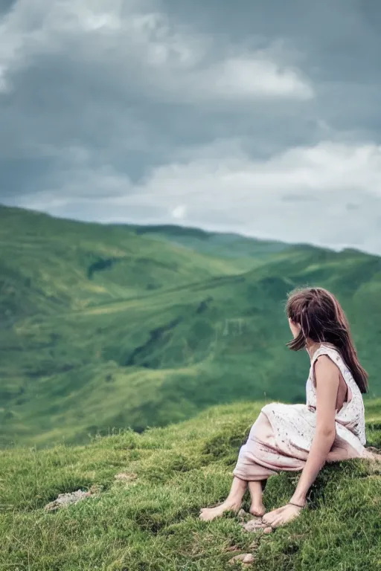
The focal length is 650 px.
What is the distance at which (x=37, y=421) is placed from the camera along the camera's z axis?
19.1 m

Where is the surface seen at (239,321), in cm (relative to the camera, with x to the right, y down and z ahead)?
(170, 126, 2264)

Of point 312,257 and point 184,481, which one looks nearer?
point 184,481

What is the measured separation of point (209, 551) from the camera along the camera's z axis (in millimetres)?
4539

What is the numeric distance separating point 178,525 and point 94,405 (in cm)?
1388

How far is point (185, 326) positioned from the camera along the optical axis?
2272 centimetres

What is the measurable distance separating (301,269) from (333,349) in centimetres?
2136

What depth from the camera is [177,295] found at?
2547cm

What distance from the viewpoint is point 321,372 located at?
15.5 ft

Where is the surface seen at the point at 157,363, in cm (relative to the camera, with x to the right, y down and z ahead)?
(-107, 254, 2105)

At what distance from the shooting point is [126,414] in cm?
1709

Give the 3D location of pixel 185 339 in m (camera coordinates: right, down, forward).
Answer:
(-0.17, 1.84, 22.17)

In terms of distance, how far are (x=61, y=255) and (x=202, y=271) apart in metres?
6.33

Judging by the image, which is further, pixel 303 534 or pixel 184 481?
pixel 184 481

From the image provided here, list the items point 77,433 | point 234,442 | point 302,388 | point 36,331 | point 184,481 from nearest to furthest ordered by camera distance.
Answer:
1. point 184,481
2. point 234,442
3. point 77,433
4. point 302,388
5. point 36,331

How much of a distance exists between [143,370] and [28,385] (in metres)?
4.44

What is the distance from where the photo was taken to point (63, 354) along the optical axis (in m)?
23.4

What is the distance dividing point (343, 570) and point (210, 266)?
25994 millimetres

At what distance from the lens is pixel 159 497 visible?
5.72 metres

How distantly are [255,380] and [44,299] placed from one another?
391 inches

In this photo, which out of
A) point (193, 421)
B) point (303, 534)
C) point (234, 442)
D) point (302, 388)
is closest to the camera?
point (303, 534)

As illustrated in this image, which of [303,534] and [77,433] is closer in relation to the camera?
[303,534]

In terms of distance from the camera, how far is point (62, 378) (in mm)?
22109
